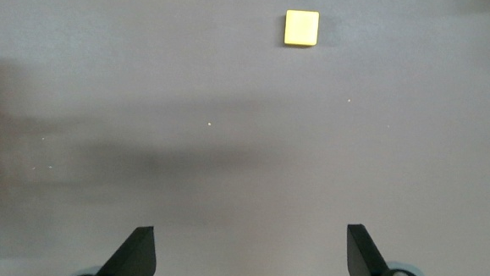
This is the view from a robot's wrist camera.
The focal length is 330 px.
Prompt: Set the gripper width for the small bright yellow cube-like block at (301, 22): how wide is it? Answer in cm.
Response: 4.9

